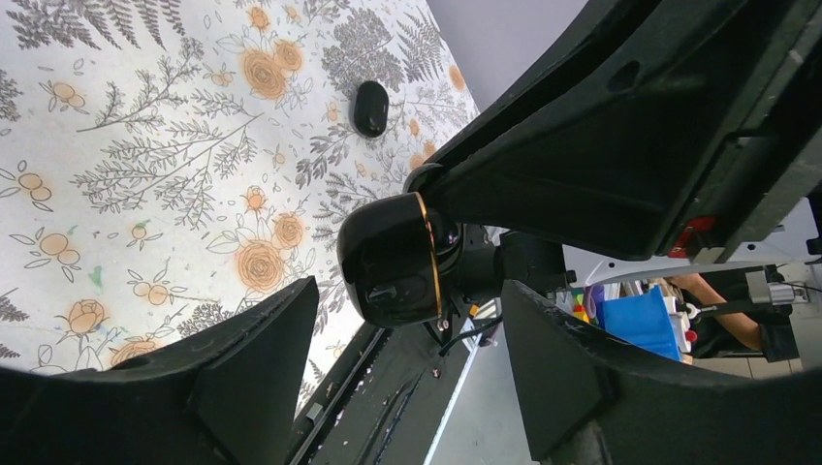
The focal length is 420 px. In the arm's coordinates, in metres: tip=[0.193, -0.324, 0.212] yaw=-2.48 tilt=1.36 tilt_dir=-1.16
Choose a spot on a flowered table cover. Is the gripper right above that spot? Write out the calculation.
Flowered table cover: at (189, 165)
Going straight down, the gripper lands at: (406, 289)
Error right in the picture ≈ -0.015 m
Error up in the picture ≈ 0.121 m
Picture right, in the arm's axes = (cos(yaw), sin(yaw)) = (cos(-2.48), sin(-2.48)) = (-0.789, -0.614)
Picture up, in the arm's axes = (-sin(yaw), cos(yaw)) = (0.614, -0.789)
Move = error right × picture right + error up × picture up = -0.015 × (-0.789, -0.614) + 0.121 × (0.614, -0.789) = (0.086, -0.086) m
Target = tip + move = (0.193, -0.324) + (0.086, -0.086) = (0.279, -0.410) m
Distance to move = √(0.086² + (-0.086)²) = 0.122 m
Lined up (within 0.02 m)? 0.122 ≥ 0.02, so no
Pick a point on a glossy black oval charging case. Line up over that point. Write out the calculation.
Glossy black oval charging case: at (372, 96)
Going straight down, the gripper lands at: (406, 289)
Error right in the picture ≈ 0.141 m (measured in the arm's xy plane; from this camera angle, the point appears left of the landing spot)
Error up in the picture ≈ 0.270 m
Picture right, in the arm's axes = (cos(yaw), sin(yaw)) = (cos(-2.48), sin(-2.48)) = (-0.789, -0.614)
Picture up, in the arm's axes = (-sin(yaw), cos(yaw)) = (0.614, -0.789)
Move = error right × picture right + error up × picture up = 0.141 × (-0.789, -0.614) + 0.270 × (0.614, -0.789) = (0.055, -0.300) m
Target = tip + move = (0.193, -0.324) + (0.055, -0.300) = (0.248, -0.624) m
Distance to move = √(0.055² + (-0.300)²) = 0.305 m
Lined up before the move (within 0.02 m)? 0.305 ≥ 0.02, so no
